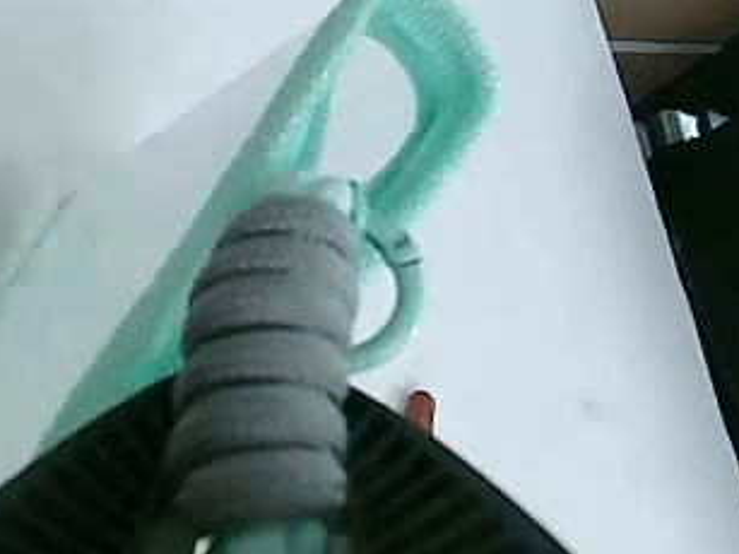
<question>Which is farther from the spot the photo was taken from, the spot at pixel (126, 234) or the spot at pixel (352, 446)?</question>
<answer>The spot at pixel (126, 234).</answer>
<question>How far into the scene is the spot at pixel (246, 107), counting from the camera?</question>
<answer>43.7 centimeters.</answer>
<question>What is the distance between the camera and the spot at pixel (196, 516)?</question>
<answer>10.5 centimeters.</answer>
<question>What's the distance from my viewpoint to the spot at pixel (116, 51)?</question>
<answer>40.3 centimeters.</answer>
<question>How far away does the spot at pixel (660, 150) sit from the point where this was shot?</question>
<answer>76.8 centimeters.</answer>
